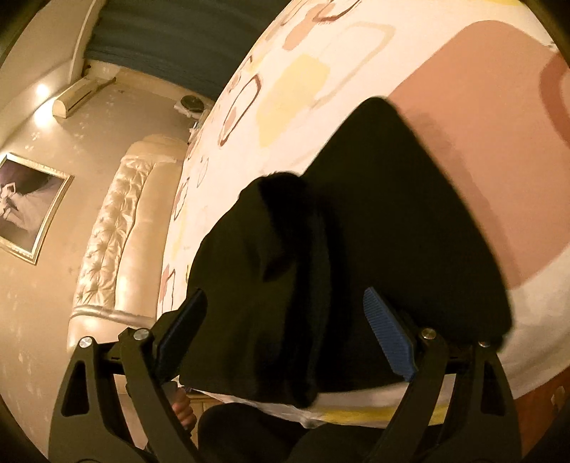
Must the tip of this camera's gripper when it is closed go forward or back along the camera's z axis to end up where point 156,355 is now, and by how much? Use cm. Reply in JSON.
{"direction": "back", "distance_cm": 6.8}

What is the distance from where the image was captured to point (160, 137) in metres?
1.730

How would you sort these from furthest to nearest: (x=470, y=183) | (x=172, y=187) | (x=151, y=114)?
(x=151, y=114), (x=172, y=187), (x=470, y=183)

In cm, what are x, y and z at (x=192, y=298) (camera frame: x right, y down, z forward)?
(-4.6, 3.4, 9.8)

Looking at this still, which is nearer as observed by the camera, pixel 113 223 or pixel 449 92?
pixel 449 92

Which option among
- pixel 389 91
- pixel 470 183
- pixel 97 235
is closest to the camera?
pixel 470 183

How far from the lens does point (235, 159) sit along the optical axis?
475 mm

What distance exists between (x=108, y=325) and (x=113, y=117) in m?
2.416

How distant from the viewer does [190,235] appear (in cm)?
68.5

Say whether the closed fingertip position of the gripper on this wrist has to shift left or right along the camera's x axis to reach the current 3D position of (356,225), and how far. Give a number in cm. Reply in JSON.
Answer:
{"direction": "right", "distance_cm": 4.4}

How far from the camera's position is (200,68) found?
7.231 feet

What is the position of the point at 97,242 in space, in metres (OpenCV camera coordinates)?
(-1.233, 0.080, 1.050)

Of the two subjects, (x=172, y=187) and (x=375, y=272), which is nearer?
(x=375, y=272)

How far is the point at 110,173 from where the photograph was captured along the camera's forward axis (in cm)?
152.4

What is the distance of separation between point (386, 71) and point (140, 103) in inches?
129.28

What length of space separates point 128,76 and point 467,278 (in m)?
3.909

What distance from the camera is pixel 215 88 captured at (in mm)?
2511

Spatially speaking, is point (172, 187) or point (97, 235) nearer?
point (97, 235)

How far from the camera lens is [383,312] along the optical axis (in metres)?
0.089

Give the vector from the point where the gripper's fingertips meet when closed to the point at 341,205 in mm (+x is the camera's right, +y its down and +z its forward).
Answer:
(37, -53, 15)

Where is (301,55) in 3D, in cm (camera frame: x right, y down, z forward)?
(3.3, -36.4, 35.1)

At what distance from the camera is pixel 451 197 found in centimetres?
9.4

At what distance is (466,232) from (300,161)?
0.201 m

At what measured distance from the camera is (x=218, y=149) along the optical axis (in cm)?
66.9

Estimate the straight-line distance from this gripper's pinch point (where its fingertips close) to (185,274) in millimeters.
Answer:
603

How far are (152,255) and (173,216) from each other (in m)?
0.282

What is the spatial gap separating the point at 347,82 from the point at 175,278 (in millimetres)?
826
